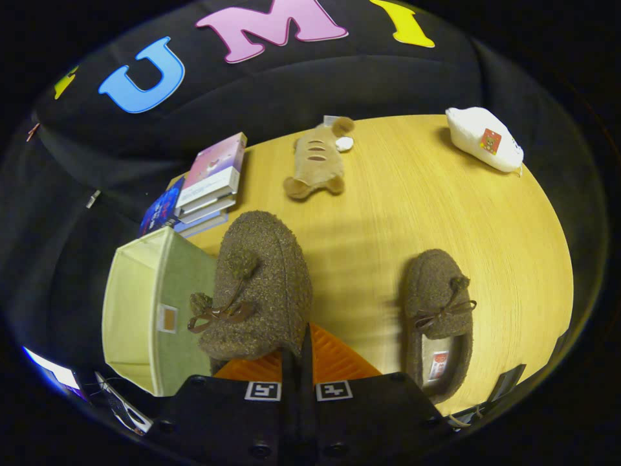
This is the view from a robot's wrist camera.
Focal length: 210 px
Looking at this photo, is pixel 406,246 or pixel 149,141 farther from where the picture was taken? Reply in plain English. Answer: Probably pixel 149,141.
